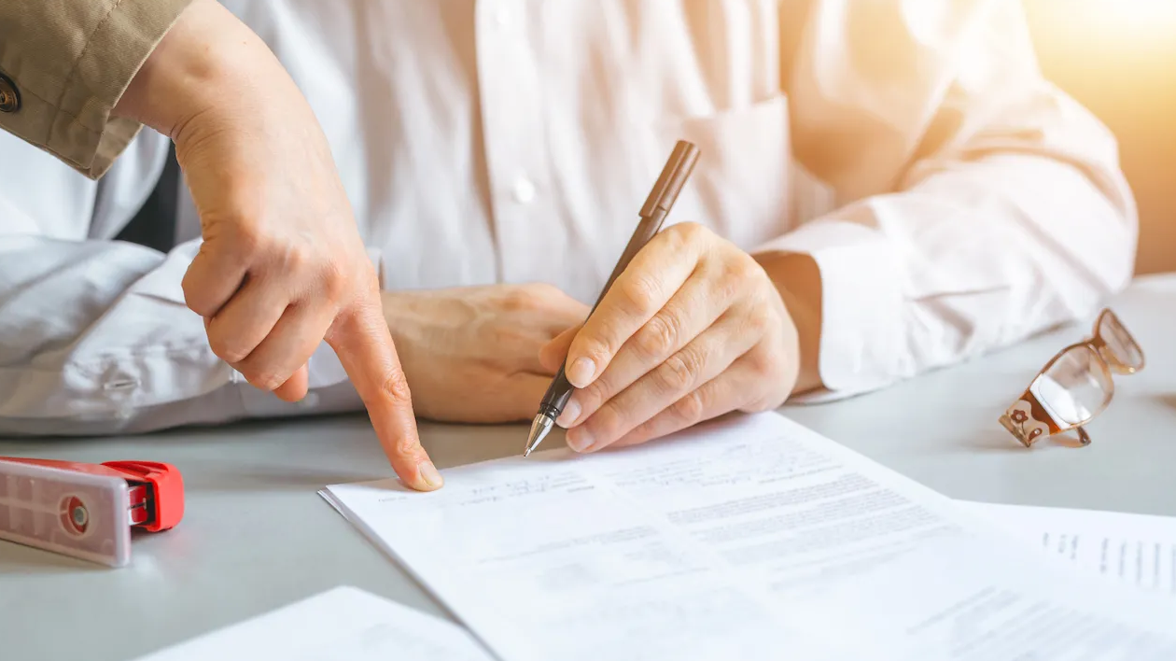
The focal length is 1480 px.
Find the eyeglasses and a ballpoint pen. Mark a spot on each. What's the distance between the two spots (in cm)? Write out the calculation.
Eyeglasses: at (1075, 385), depth: about 64.6 cm
Ballpoint pen: at (634, 246), depth: about 60.7 cm
Difference across the image: about 20.3 cm
Depth difference = 64.6 - 60.7 = 3.9 cm
Distance = sqrt(difference across the image^2 + depth difference^2) = sqrt(20.3^2 + 3.9^2) = 20.7 cm
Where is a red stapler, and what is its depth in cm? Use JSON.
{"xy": [52, 500], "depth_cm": 48.8}
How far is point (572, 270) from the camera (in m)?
0.776
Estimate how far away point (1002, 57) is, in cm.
85.0
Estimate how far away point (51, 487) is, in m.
0.486
